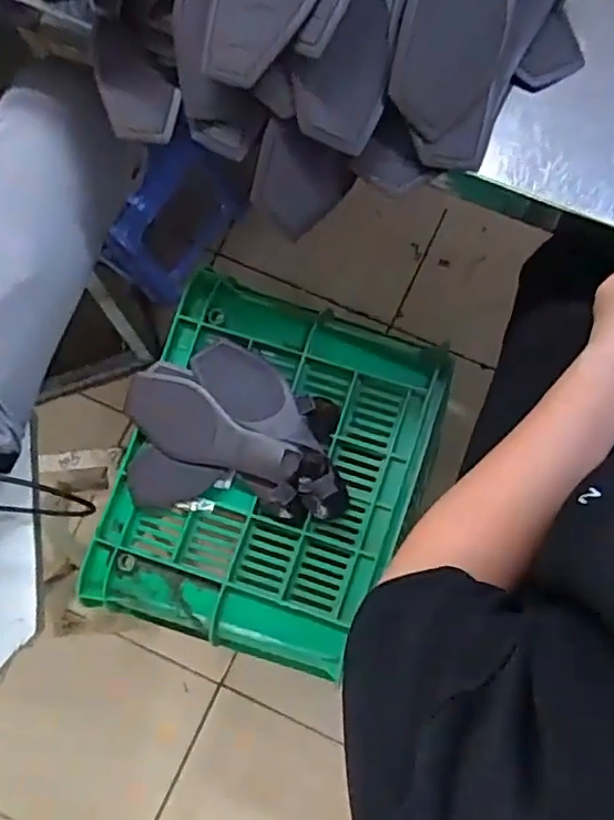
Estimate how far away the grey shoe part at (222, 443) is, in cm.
71.7
